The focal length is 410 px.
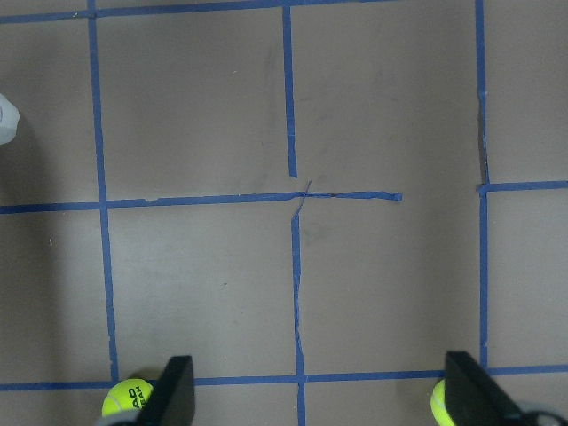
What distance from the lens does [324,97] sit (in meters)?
0.517

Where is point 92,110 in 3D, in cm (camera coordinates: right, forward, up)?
(-24.4, 52.2, 13.2)

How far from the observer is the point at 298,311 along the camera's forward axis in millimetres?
536

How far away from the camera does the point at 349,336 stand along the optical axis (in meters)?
0.537

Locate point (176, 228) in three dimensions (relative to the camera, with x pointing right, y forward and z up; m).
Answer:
(-0.140, 0.531, -0.018)

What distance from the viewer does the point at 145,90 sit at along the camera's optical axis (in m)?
0.519

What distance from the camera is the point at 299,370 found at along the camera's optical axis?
54.1cm

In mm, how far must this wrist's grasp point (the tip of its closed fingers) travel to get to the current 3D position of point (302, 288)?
376

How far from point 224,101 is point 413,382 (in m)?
0.439

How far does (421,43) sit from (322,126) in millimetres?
158

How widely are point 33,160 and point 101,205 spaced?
105 mm

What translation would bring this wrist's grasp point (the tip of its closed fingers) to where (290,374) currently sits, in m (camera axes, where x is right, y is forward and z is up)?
(-0.005, 0.382, -0.154)

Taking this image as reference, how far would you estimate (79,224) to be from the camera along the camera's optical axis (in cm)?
53.2

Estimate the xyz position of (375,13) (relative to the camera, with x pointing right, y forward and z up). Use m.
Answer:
(0.112, 0.508, 0.248)

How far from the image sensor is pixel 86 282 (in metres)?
0.537

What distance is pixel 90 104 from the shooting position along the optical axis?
0.521m

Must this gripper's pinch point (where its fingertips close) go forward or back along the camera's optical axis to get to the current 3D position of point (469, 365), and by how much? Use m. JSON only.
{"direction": "back", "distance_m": 0.029}

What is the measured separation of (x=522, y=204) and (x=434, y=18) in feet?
0.847

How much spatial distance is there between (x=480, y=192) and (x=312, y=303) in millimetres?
257

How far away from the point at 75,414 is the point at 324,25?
0.602 metres

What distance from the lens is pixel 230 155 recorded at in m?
0.523

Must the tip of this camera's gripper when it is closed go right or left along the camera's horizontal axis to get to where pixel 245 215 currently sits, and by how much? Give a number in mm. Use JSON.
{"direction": "left", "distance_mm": 63}
